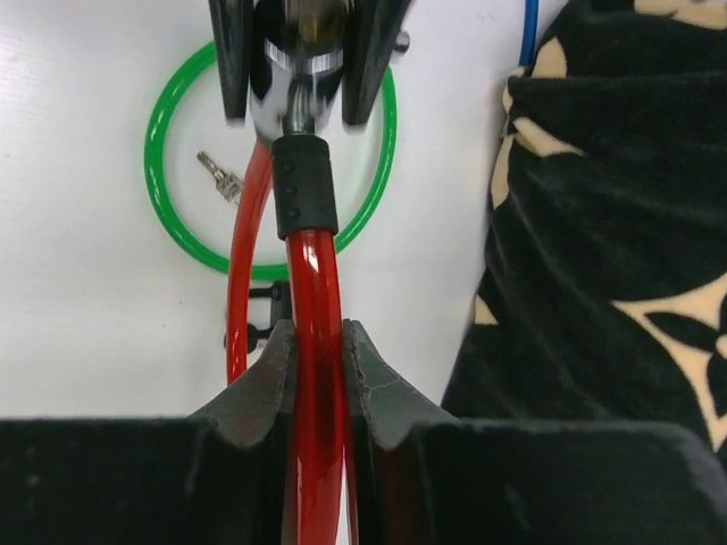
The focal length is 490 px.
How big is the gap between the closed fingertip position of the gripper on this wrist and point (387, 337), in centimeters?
33.8

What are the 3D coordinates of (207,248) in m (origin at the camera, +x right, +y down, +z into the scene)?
(-0.116, -0.018, 0.356)

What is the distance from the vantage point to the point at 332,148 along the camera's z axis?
1.362ft

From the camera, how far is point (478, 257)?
54.3 centimetres

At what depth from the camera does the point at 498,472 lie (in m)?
0.03

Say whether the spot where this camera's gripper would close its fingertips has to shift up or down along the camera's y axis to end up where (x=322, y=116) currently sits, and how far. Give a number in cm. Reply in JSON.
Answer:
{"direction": "up", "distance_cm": 5.8}

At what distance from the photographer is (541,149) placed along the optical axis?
0.46 metres

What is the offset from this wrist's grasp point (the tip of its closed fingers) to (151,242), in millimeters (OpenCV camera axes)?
(-139, -39, 190)

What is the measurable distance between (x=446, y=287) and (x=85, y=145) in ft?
1.17

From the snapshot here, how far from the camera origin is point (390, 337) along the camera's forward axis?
0.48 meters

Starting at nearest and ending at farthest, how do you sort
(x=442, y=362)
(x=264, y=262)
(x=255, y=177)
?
(x=255, y=177) < (x=264, y=262) < (x=442, y=362)

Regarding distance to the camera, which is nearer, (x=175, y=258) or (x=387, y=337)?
(x=175, y=258)

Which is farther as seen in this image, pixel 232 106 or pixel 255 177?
pixel 255 177

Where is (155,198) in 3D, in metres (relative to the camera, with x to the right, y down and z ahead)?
(-0.144, -0.051, 0.329)

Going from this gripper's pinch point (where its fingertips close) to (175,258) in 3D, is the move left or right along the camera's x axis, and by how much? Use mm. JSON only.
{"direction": "left", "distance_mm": 126}

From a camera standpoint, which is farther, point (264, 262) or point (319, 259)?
point (264, 262)

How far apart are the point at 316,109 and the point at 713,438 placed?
445 millimetres

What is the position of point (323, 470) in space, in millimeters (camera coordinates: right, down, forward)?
(-10, 49, 121)

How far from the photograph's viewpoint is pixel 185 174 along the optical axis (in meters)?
0.35

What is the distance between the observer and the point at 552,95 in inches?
18.16

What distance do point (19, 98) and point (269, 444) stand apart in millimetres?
323

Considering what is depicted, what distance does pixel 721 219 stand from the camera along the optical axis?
40.6 centimetres

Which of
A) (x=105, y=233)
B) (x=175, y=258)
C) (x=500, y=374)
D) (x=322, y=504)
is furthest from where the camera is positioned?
(x=500, y=374)

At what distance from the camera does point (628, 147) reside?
43.7 cm

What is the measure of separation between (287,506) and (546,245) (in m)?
0.43

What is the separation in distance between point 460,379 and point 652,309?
7.59 inches

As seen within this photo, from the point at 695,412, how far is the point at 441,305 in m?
0.23
